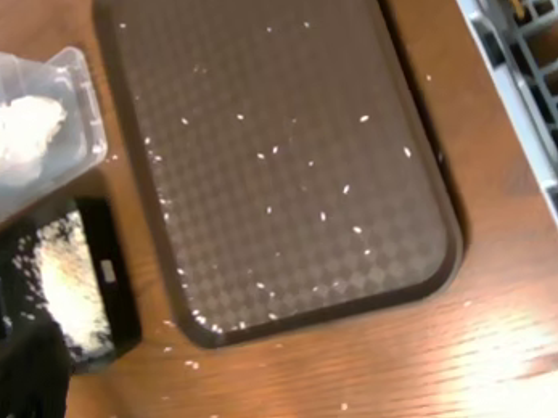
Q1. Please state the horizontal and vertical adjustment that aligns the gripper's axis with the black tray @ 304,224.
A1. Left by 0.4 in and down by 6.0 in

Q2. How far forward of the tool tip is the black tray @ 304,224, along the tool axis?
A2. 12.3 in

